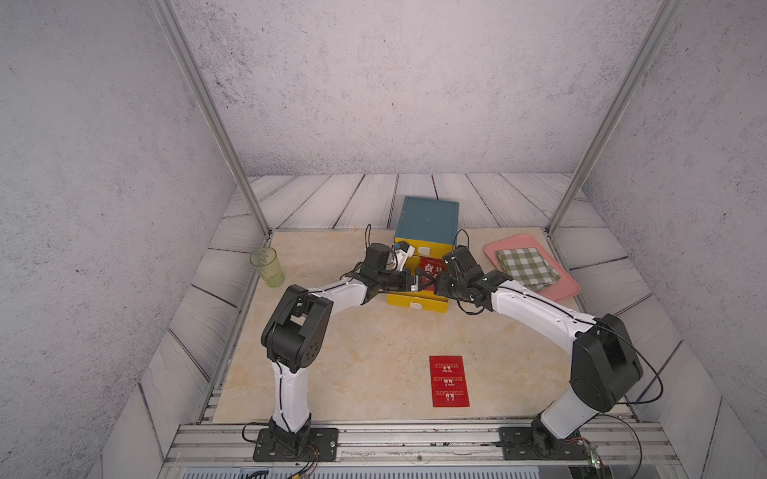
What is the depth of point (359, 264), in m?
0.802
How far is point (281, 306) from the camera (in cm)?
55.1
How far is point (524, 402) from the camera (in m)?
0.814
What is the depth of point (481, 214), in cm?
122.3
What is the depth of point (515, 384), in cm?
84.6
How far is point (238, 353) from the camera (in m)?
0.917
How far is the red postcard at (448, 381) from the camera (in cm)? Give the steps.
True size ~ 10.3 cm
Edge pixels: (430, 382), (466, 380)
Size in the image = sqrt((466 - 430)**2 + (382 - 380)**2) = 36 px
Focal length ~ 300 px
Distance = focal length * true size / size in the image = 300 * 10.3 / 36 = 85.8 cm
